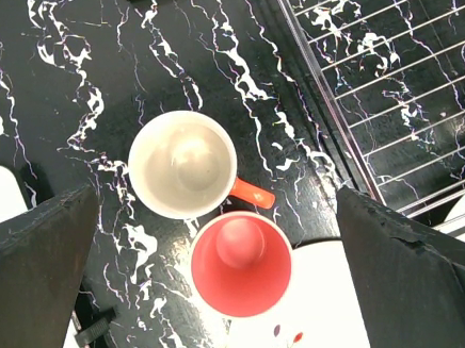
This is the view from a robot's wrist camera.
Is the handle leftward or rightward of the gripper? For the handle, it's right.
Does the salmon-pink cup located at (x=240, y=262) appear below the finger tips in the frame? Yep.
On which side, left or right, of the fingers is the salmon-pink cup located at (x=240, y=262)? For the salmon-pink cup located at (x=240, y=262), it's right.
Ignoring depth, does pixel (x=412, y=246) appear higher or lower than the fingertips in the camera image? Pixel (x=412, y=246) is lower in the camera image.
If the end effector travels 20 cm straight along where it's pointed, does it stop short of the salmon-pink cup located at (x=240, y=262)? nope
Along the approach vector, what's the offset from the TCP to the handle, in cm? About 9.6 cm.
